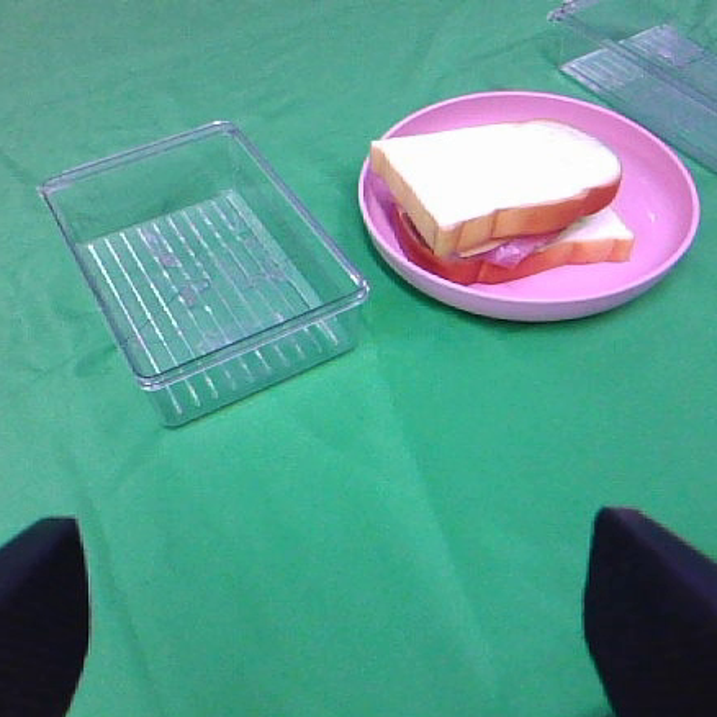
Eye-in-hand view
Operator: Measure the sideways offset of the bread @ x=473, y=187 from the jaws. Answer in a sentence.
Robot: It comes to 88 mm right.
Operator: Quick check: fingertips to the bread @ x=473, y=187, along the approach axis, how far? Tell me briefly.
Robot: Close to 382 mm.
